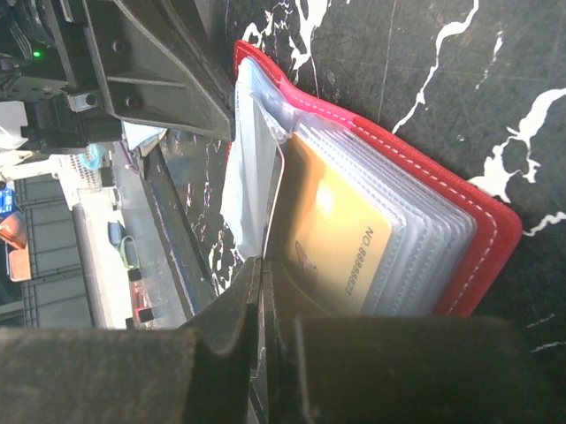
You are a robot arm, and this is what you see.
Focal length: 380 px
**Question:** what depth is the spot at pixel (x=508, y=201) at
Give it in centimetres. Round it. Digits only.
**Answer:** 9

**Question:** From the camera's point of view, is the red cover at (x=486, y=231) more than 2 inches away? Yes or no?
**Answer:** yes

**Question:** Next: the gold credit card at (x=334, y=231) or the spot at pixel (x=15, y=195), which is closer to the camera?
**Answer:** gold credit card at (x=334, y=231)

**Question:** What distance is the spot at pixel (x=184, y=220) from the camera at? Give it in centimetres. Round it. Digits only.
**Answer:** 40

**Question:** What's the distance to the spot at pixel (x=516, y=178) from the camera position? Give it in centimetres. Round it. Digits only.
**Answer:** 9

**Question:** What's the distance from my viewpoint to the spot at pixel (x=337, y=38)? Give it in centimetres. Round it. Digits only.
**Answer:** 13

